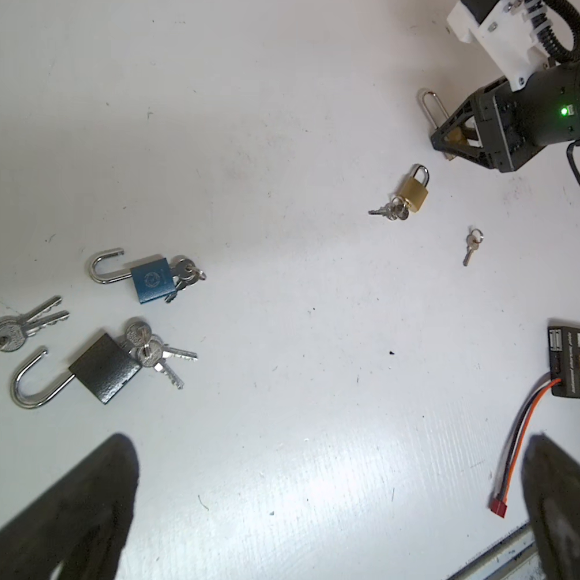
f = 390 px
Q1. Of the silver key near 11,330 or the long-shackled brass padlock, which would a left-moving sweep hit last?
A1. the silver key

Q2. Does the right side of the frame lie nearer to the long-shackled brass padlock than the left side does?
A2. yes

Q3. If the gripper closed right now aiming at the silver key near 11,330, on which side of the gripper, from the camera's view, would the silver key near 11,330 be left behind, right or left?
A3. left

